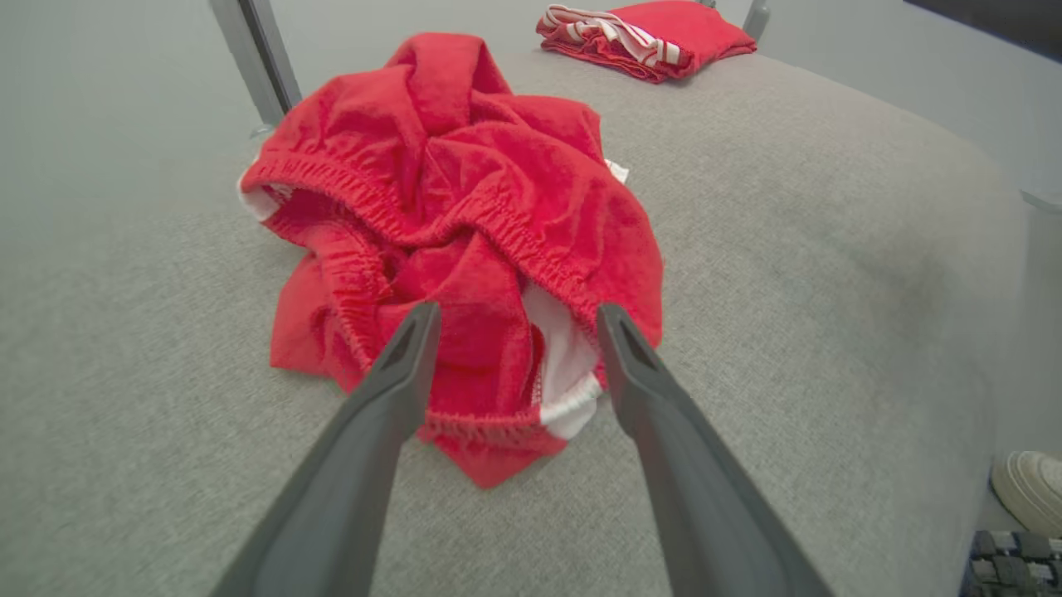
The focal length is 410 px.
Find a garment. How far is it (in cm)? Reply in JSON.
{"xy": [654, 40], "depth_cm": 35.8}
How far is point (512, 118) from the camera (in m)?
0.161
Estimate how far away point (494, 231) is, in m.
0.131
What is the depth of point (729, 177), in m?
0.274
